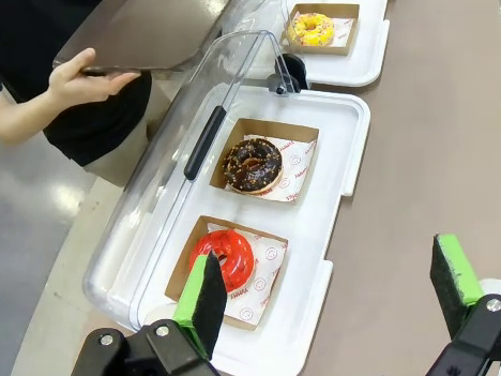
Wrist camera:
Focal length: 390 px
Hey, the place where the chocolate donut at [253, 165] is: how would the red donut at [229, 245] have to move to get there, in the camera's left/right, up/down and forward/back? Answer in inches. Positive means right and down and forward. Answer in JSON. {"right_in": 1.0, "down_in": -4.1, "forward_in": 3.1}
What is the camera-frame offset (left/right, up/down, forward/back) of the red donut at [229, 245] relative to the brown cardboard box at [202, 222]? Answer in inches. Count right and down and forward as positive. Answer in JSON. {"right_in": 1.8, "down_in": 0.9, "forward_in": -1.5}
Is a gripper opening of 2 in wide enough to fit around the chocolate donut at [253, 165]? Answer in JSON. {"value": false}
